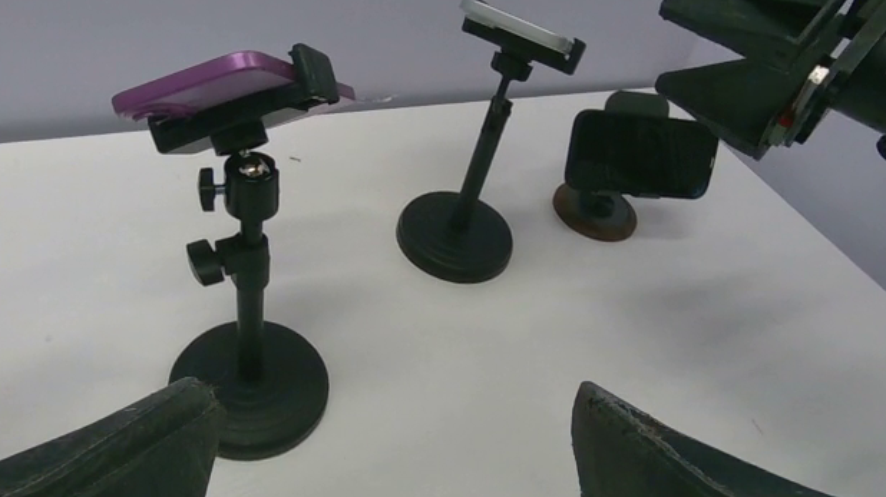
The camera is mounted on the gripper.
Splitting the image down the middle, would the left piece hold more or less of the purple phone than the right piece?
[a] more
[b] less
a
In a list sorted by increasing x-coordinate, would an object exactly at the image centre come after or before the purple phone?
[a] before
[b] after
b
